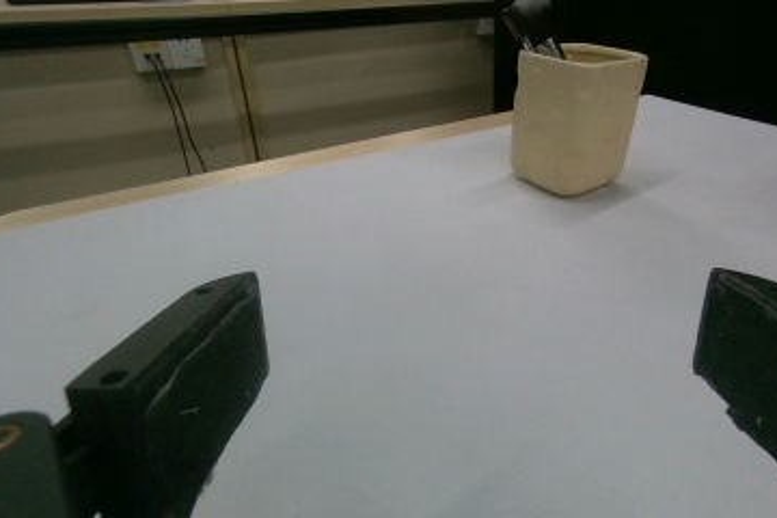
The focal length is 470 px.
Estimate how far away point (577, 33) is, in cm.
123.3
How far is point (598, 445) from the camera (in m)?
0.199
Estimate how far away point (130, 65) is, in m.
1.196
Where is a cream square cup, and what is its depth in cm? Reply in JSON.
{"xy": [577, 93], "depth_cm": 34.6}
